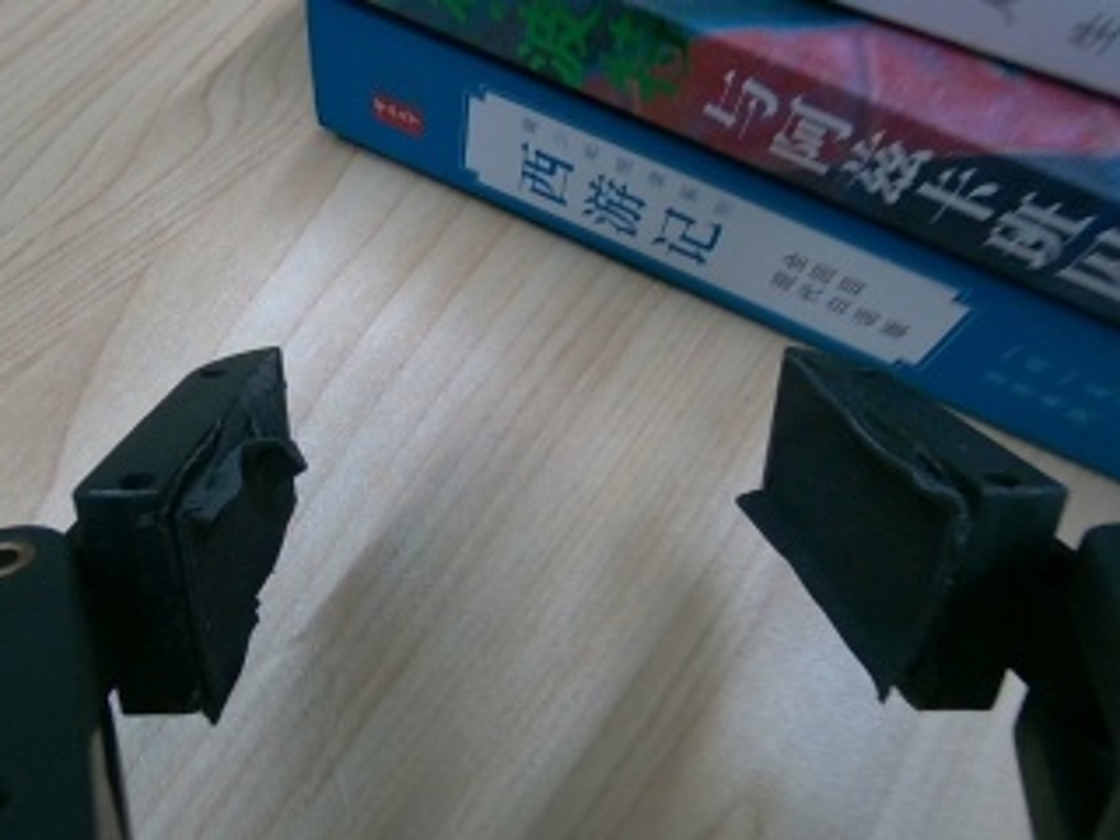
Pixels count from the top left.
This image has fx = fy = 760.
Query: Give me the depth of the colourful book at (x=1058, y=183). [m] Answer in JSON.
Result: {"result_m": 0.090}
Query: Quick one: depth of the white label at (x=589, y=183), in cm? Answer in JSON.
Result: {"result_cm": 13.0}
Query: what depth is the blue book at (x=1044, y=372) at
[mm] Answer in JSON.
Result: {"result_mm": 112}
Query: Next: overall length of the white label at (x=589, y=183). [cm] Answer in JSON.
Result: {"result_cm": 8.5}
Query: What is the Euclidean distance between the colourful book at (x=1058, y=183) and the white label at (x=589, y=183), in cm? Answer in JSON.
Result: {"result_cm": 6.5}
